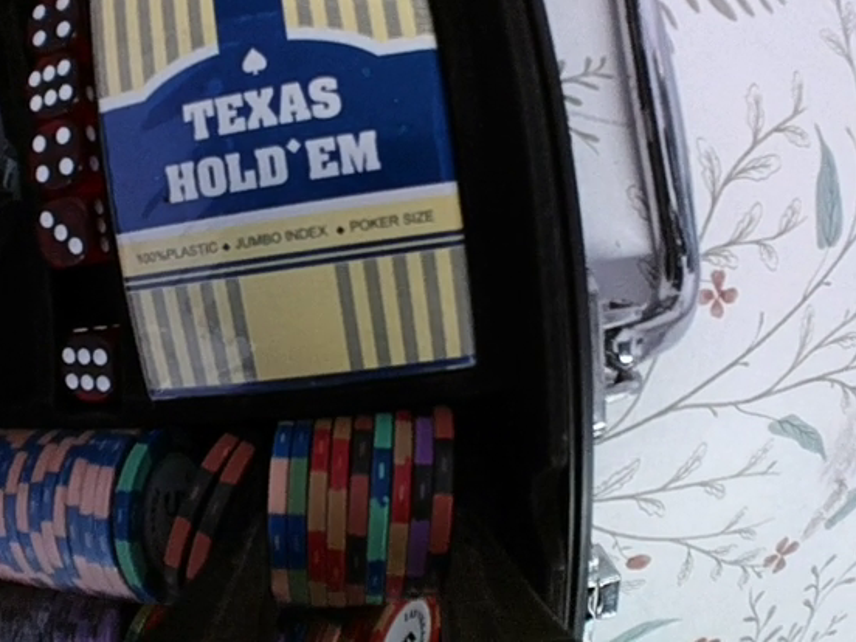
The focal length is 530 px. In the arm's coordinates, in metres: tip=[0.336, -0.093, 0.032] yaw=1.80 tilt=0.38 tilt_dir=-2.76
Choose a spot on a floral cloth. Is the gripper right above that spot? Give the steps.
Floral cloth: pixel (728, 464)
Spot straight below the gripper: (358, 531)
Gap right in the picture ≈ 0.104 m
Gap up in the picture ≈ -0.007 m (measured parallel to the ground, though from here the point appears above the landing spot)
Picture right, in the arm's axes = (cos(yaw), sin(yaw)) = (cos(1.80), sin(1.80)) = (-0.227, 0.974)
Picture up, in the arm's axes = (-sin(yaw), cos(yaw)) = (-0.974, -0.227)
Move = gap right × picture right + gap up × picture up = 0.104 × (-0.227, 0.974) + (-0.007) × (-0.974, -0.227) = (-0.017, 0.103) m
New position = tip + move = (0.336, -0.093) + (-0.017, 0.103) = (0.319, 0.010) m
Distance to move = √((-0.017)² + 0.103²) = 0.104 m
Lined up (within 0.02 m)? 0.104 ≥ 0.02, so no
